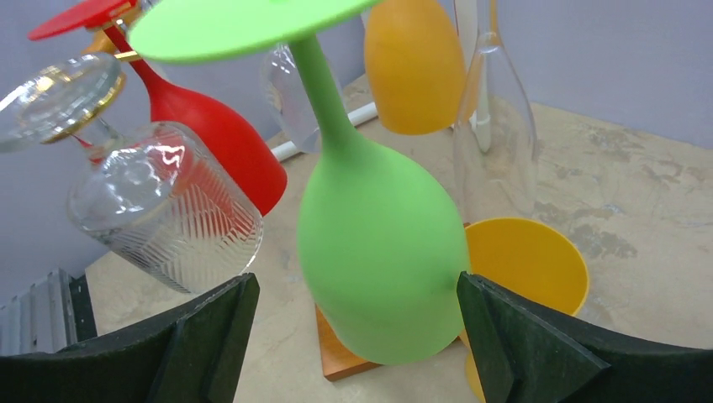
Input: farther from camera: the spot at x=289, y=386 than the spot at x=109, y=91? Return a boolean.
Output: True
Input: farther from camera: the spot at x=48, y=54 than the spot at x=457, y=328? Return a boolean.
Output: True
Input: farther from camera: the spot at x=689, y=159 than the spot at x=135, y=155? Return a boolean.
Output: True
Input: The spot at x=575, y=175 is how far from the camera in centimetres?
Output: 45.1 centimeters
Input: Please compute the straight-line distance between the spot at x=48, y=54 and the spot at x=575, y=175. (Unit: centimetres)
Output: 72.1 centimeters
